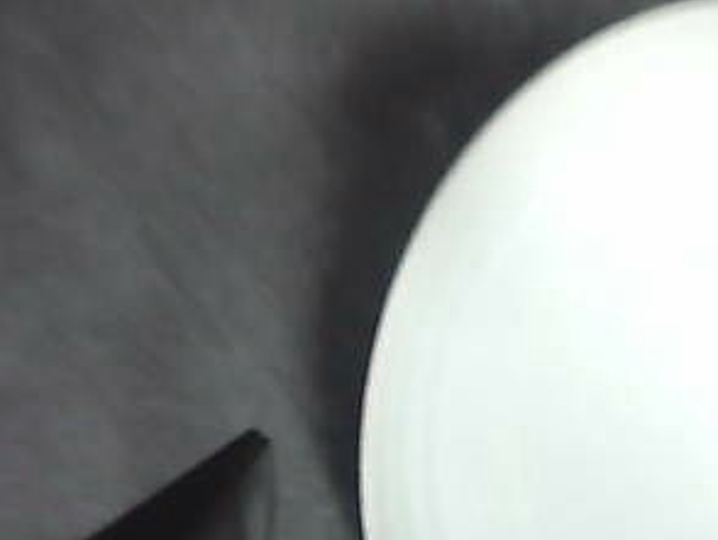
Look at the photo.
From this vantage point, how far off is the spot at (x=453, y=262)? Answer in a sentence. In camera coordinates, the spot at (x=453, y=262) has a depth of 26.0 centimetres.
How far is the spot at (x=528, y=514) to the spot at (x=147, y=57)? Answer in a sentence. The spot at (x=528, y=514) and the spot at (x=147, y=57) sit about 13.8 centimetres from each other.
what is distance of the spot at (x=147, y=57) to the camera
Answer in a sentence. The range from the camera to the spot at (x=147, y=57) is 26.1 centimetres.
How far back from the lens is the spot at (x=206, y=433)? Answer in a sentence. Relative to the camera, the spot at (x=206, y=433) sits at a depth of 25.9 centimetres.
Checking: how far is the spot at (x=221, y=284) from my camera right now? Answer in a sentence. The distance between the lens and the spot at (x=221, y=284) is 26.2 centimetres.
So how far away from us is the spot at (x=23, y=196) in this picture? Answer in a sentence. From the look of it, the spot at (x=23, y=196) is 25.6 centimetres from the camera.
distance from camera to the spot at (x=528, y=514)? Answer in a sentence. In this image, the depth of the spot at (x=528, y=514) is roughly 26.5 centimetres.
